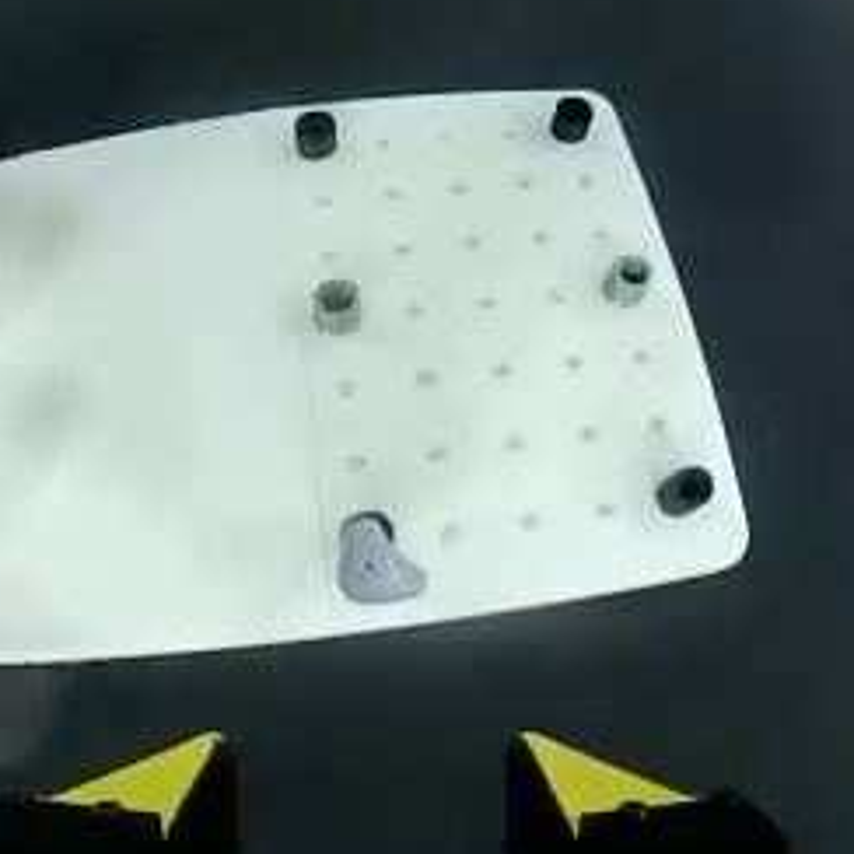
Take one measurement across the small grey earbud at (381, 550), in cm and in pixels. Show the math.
Physical size ≈ 1.8 cm
Edge pixels: (381, 516), (381, 603)
Apparent size = 603 − 516 = 87 px
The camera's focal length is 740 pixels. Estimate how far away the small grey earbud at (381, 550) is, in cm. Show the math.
Distance = focal length × physical size / apparent size = 740 × 1.8 / 87 = 15.3 cm
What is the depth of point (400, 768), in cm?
16.8
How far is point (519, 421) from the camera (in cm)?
18.6
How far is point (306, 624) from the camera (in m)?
0.17
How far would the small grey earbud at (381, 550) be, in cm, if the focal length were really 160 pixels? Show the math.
Distance = focal length × physical size / apparent size = 160 × 1.8 / 87 = 3.3 cm
